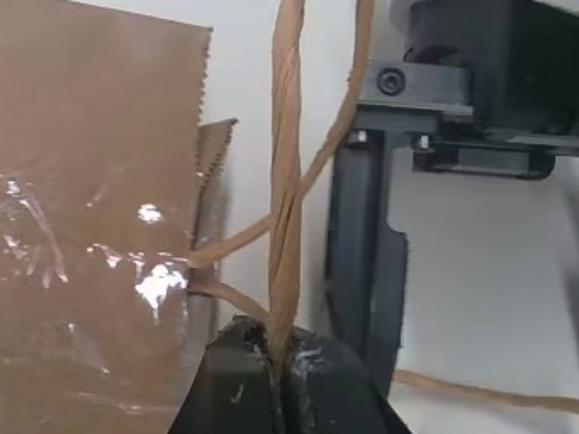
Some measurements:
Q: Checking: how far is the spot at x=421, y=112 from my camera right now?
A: The camera is separated from the spot at x=421, y=112 by 14.7 cm.
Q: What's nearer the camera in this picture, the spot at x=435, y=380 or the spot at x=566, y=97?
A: Of the spot at x=435, y=380 and the spot at x=566, y=97, the lower depth value goes to the spot at x=566, y=97.
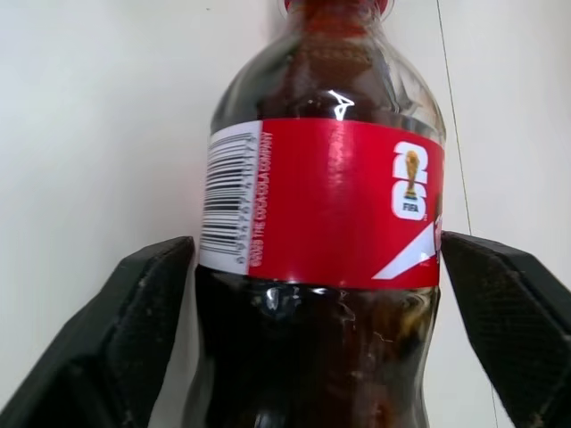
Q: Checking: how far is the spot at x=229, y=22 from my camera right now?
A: The camera is separated from the spot at x=229, y=22 by 12.1 cm.
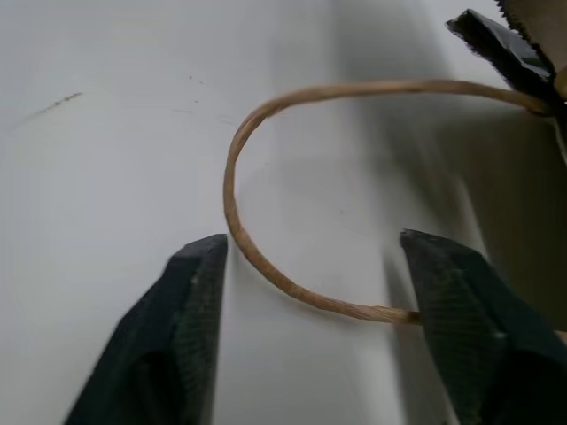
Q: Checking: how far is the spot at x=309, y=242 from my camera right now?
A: The camera is separated from the spot at x=309, y=242 by 11.0 cm.
